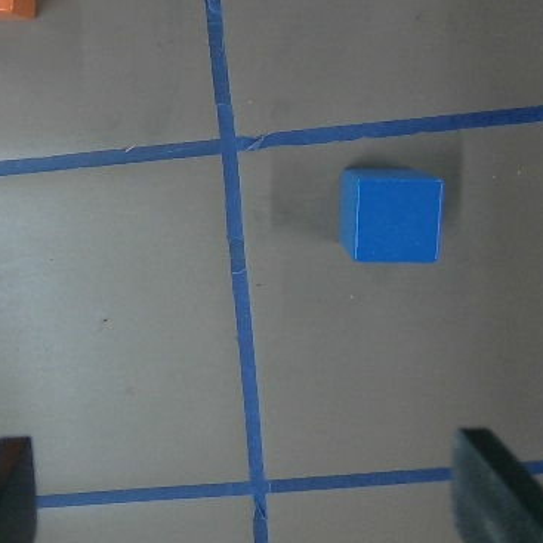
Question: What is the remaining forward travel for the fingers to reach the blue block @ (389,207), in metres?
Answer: 0.238 metres forward.

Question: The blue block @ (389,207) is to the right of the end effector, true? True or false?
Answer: True

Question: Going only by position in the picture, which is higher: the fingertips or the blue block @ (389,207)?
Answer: The blue block @ (389,207).

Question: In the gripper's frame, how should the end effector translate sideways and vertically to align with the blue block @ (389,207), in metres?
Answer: 0.103 metres right and 0.027 metres up.

